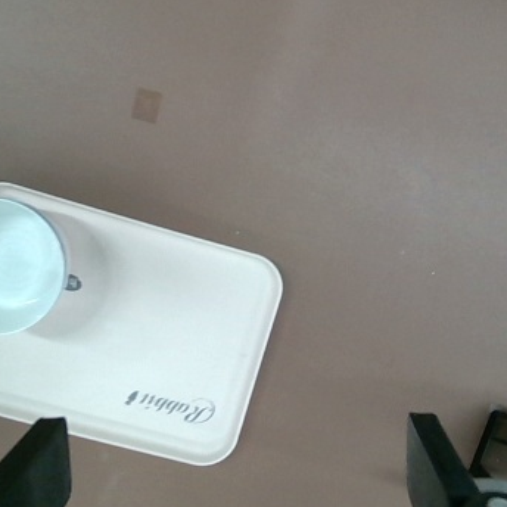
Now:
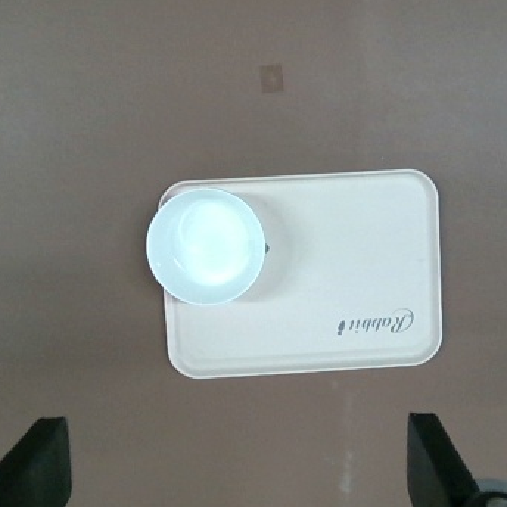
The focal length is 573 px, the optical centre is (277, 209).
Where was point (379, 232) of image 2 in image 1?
[207, 310]
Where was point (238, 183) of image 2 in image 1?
[70, 206]
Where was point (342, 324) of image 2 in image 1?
[134, 395]
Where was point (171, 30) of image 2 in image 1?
[53, 13]
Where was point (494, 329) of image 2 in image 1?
[296, 453]
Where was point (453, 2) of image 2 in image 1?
[369, 94]
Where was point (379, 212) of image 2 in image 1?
[214, 290]
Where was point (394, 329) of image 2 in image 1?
[189, 418]
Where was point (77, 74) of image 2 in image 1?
out of view
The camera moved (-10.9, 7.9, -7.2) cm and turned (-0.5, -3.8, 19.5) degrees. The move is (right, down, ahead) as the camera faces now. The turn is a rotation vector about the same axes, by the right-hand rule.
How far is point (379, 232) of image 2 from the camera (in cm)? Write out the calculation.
In image 1: (207, 310)
Lens distortion: small
With the camera's turn undone = (207, 310) rotated by (0.5, 3.8, -19.5) degrees = (281, 316)
Parallax in x = 281 - 379 = -98 px
Pixels from centre = 281 - 277 = 4 px
Depth = (focal length * move right - pixels from centre * move ahead) / parallax = (573 * (-10.9) - 4 * (-7.2)) / (-98) = (-6245.7 - (-28.8)) / (-98) = -6216.9 / (-98) = 63.4 cm
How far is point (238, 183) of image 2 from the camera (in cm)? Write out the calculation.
In image 1: (70, 206)
Lens distortion: small
With the camera's turn undone = (70, 206) rotated by (0.5, 3.8, -19.5) degrees = (121, 263)
Parallax in x = 121 - 238 = -117 px
Pixels from centre = 121 - 277 = -156 px
Depth = (focal length * move right - pixels from centre * move ahead) / parallax = (573 * (-10.9) - (-156) * (-7.2)) / (-117) = (-6245.7 - 1123.2) / (-117) = -7368.9 / (-117) = 63.0 cm
